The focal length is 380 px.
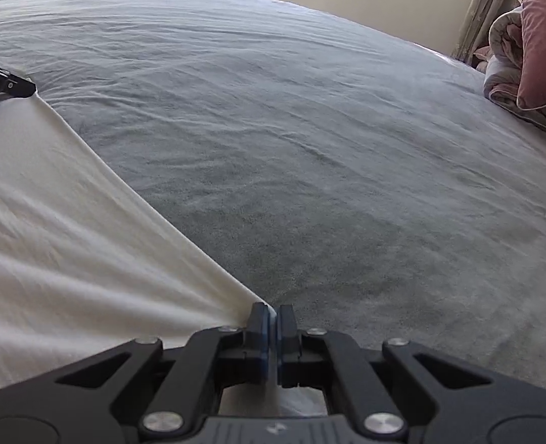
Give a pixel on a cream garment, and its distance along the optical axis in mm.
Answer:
[33, 241], 146 mm

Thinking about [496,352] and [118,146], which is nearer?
[496,352]

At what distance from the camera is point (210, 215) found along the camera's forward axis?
8.21 inches

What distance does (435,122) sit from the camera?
46.5 centimetres

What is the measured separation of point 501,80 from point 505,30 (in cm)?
14.0

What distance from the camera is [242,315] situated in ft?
0.463

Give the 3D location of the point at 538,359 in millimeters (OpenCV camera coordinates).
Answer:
(153, 79, 167)

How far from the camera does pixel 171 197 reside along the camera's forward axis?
0.214 metres

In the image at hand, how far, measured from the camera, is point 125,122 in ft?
0.910

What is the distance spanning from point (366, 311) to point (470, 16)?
2.378 m

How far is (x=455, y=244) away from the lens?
241mm

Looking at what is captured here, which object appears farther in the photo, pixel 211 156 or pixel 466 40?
pixel 466 40

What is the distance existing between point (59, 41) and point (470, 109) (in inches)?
27.43

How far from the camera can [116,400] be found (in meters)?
0.061

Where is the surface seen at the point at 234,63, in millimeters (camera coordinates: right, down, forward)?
(-50, -209, 466)

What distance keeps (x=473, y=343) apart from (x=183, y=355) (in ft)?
0.509

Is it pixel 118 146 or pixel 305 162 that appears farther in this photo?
pixel 305 162

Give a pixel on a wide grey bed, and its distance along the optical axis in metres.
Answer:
(296, 129), 0.332 metres

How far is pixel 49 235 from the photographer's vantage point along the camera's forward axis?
0.497 ft
